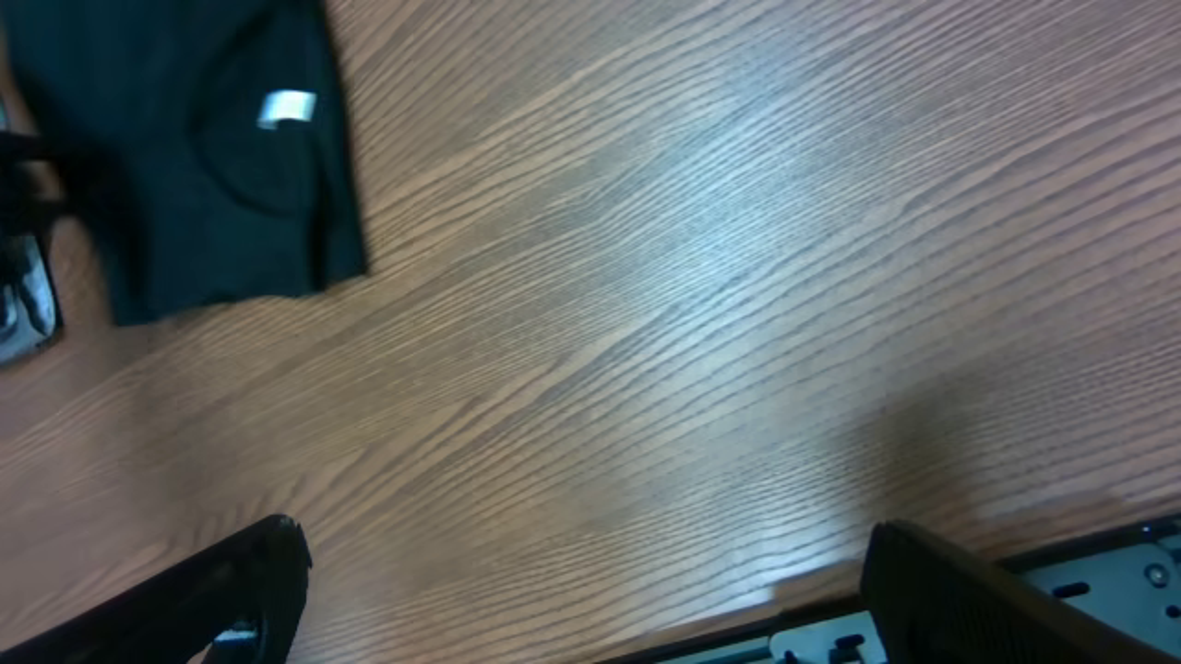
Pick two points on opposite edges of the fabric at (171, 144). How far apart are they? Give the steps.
Real size ≈ 21.8 cm
Edges: (56, 164), (343, 115)
Size in the image = √((343 - 56)² + (164 - 115)²) = 291 px
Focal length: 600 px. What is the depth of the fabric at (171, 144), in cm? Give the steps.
Depth = focal length × real size / size in the image = 600 × 21.8 / 291 = 44.9 cm
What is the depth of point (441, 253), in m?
0.432
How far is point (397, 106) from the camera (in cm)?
43.5
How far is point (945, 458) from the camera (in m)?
0.333
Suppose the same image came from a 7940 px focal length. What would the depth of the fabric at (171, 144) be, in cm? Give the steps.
Depth = focal length × real size / size in the image = 7940 × 21.8 / 291 = 594.8 cm
